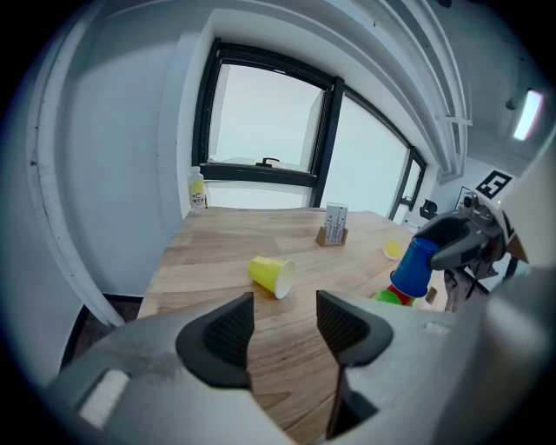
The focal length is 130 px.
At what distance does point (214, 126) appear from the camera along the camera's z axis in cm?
66.6

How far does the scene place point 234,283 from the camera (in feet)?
0.806

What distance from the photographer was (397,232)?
678 mm

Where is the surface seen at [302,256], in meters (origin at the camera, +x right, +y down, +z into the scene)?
(0.059, 0.086, 0.358)

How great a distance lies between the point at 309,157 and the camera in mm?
991

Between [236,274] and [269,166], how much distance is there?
0.830 m

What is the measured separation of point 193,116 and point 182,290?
83.0cm

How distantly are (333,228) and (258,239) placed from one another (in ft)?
0.812

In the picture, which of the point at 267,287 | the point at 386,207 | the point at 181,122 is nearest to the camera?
the point at 267,287

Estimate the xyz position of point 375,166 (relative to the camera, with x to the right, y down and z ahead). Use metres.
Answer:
(1.087, -0.692, 1.252)

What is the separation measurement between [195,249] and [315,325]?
1.081 feet

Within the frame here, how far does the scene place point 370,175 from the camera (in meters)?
1.273

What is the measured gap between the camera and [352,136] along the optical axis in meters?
0.983

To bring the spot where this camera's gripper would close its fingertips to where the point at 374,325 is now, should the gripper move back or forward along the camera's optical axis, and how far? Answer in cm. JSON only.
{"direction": "back", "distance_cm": 7.2}

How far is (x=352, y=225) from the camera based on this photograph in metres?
0.646

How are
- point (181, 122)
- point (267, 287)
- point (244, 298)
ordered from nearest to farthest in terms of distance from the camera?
point (244, 298)
point (267, 287)
point (181, 122)

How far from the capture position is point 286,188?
100.9cm

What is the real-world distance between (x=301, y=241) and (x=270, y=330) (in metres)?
0.295

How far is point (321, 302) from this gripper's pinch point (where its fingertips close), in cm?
3.2

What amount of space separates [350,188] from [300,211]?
2.828ft

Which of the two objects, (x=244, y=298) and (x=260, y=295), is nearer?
(x=244, y=298)

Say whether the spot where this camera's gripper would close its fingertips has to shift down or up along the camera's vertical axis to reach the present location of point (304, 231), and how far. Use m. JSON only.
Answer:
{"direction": "up", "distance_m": 0.032}

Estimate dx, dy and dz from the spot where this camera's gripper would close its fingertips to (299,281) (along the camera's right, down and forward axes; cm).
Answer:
(3.1, 6.9, 16.8)

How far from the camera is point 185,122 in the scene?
42.6cm

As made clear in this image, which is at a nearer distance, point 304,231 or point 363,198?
point 304,231

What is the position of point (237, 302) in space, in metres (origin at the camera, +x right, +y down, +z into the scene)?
(-0.028, 0.049, 0.074)

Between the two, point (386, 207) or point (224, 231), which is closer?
point (224, 231)
